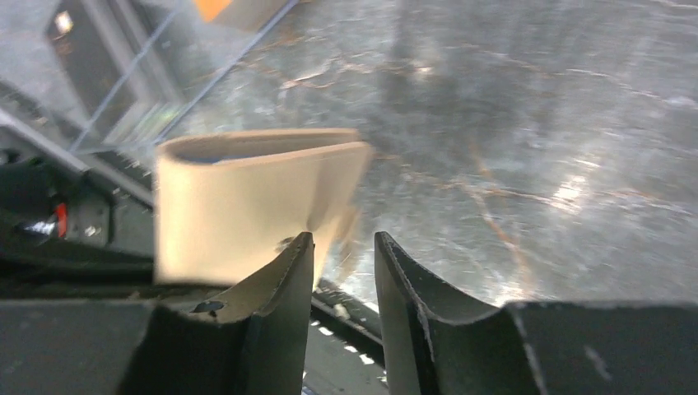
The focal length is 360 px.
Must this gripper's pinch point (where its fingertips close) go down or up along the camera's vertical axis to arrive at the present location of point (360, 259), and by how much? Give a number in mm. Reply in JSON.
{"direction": "down", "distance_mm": 20}

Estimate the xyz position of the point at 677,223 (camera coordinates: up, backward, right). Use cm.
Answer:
(-1.0, -14.5, 13.6)

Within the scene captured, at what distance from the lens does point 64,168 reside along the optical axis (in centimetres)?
34.6

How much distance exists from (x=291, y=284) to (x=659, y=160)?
155mm

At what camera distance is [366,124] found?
19.8 centimetres

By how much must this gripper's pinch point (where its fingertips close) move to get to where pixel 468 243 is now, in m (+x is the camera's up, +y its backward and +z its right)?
(-0.007, -0.037, 0.065)

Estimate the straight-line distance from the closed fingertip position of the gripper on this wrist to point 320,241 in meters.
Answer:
0.014

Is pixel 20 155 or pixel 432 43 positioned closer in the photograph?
pixel 432 43

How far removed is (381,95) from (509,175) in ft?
0.253

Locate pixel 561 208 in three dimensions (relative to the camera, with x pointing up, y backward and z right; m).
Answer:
(-0.004, -0.163, 0.099)

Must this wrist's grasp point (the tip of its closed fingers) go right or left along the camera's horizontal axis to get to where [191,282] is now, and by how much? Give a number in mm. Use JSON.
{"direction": "left", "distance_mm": 59}

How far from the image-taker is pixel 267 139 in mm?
125

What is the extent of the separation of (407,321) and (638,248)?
0.471 feet

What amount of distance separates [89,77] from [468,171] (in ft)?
0.803

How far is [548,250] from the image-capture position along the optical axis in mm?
170

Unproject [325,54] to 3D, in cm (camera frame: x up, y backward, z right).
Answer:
(8.1, -20.0, -1.2)

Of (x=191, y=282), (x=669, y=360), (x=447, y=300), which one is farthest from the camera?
(x=191, y=282)

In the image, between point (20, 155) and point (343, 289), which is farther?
point (20, 155)

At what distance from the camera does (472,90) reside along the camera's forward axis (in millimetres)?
169

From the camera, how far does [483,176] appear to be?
6.92 inches

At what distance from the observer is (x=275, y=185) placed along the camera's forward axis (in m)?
0.120

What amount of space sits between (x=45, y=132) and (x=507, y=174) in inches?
17.07

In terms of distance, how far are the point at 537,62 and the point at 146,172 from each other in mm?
296

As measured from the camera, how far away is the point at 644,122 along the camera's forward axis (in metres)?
0.143

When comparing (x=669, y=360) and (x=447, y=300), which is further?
(x=447, y=300)

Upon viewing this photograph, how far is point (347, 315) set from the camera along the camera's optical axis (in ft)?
0.798

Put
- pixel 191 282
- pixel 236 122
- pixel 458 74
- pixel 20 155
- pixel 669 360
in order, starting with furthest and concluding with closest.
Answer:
pixel 20 155, pixel 236 122, pixel 458 74, pixel 191 282, pixel 669 360
